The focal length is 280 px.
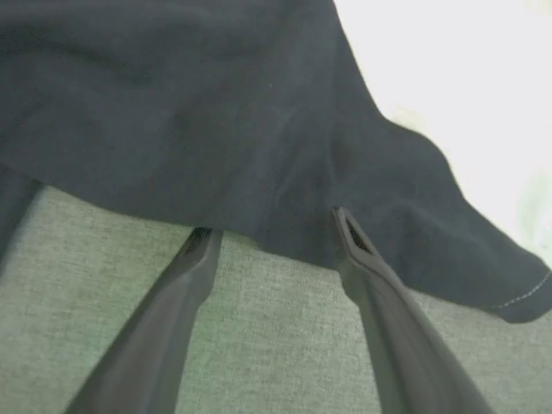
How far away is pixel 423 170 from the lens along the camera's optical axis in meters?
0.135

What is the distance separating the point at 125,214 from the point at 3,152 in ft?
0.171

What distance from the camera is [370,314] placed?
7.4 centimetres

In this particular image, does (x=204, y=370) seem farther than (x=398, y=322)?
Yes

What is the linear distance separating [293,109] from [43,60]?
0.103 m

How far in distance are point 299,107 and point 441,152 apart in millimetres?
75

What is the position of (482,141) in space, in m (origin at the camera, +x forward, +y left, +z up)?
(0.153, -0.112, 0.036)

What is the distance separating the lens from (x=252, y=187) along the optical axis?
11.0cm

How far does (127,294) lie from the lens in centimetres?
10.5

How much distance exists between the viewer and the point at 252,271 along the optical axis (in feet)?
0.384

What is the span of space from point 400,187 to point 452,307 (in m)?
0.064

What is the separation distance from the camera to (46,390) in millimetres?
96

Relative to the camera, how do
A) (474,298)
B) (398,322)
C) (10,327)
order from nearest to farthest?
(398,322), (10,327), (474,298)

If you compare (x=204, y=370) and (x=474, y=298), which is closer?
(x=204, y=370)

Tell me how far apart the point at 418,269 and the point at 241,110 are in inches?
4.21

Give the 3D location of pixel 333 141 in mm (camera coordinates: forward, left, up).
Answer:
(129, -26, 30)

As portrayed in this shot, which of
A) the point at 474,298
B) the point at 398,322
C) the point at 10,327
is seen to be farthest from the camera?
the point at 474,298

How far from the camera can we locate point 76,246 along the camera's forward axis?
10.2 cm

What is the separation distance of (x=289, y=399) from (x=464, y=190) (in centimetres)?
12.7

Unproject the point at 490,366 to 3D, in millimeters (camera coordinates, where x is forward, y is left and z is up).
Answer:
(137, -103, -77)

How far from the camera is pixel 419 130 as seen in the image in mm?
141

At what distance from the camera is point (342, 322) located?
0.122 m
